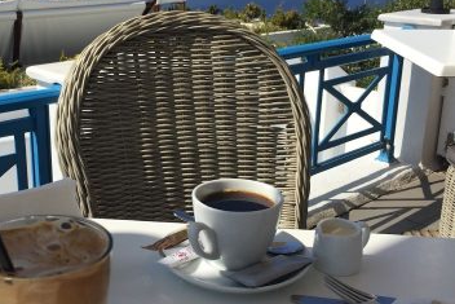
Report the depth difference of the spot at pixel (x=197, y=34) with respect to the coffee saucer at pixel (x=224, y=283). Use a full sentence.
The distance from the camera to the spot at pixel (x=197, y=34) minus the distance to the coffee saucer at pixel (x=224, y=283) comes out to 1.4 feet.

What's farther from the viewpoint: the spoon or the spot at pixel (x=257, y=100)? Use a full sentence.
Of the spoon and the spot at pixel (x=257, y=100), the one with the larger depth is the spot at pixel (x=257, y=100).

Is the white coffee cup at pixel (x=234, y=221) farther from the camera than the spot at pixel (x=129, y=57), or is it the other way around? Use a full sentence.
Between the white coffee cup at pixel (x=234, y=221) and the spot at pixel (x=129, y=57), the object deeper in the scene is the spot at pixel (x=129, y=57).

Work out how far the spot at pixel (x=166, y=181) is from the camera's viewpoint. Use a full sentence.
From the viewpoint of this photo, the spot at pixel (x=166, y=181) is 4.1 feet away.

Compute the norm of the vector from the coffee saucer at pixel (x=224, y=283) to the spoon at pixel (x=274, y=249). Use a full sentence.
A straight line from the coffee saucer at pixel (x=224, y=283) to the spoon at pixel (x=274, y=249) would be 0.3 feet long.

